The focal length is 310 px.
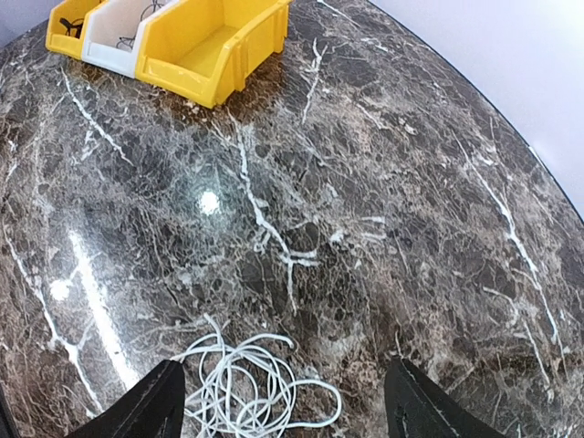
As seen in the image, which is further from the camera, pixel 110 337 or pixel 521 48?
pixel 521 48

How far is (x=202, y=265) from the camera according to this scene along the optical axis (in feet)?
0.860

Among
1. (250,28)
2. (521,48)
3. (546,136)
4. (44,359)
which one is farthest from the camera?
(546,136)

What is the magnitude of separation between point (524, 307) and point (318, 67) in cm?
37.4

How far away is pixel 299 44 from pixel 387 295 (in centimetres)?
34.1

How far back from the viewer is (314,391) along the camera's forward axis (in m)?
0.224

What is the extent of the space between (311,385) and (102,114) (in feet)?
1.227

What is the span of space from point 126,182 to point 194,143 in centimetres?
8.2

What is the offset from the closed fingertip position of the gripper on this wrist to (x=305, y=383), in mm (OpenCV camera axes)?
(17, 79, 133)

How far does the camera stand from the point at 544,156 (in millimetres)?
350

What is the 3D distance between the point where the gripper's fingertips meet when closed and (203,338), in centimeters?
16.3

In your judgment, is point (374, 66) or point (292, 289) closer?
point (292, 289)

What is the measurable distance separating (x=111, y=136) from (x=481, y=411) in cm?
48.1

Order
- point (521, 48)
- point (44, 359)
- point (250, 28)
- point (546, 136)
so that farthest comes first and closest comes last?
1. point (546, 136)
2. point (521, 48)
3. point (250, 28)
4. point (44, 359)

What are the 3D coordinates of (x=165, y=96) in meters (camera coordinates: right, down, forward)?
(-0.142, -0.149, 0.339)

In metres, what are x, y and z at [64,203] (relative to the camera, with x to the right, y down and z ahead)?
(-0.235, -0.017, 0.279)

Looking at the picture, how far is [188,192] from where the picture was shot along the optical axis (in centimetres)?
28.9

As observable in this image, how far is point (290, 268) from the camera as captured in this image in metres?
0.264

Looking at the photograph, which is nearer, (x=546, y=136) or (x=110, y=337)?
(x=110, y=337)

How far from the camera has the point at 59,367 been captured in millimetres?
214

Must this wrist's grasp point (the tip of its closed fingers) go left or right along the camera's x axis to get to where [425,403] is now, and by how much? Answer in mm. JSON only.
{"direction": "right", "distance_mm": 35}

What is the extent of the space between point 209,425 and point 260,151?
0.845 feet

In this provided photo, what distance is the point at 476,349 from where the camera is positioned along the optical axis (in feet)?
0.778

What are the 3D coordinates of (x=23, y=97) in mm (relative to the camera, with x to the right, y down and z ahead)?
(-408, -192, 347)

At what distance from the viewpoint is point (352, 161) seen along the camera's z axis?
0.310 metres

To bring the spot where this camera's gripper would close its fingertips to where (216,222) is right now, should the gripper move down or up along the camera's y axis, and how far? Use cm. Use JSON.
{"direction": "up", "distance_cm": 5.0}

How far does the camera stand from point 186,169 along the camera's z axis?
0.982ft
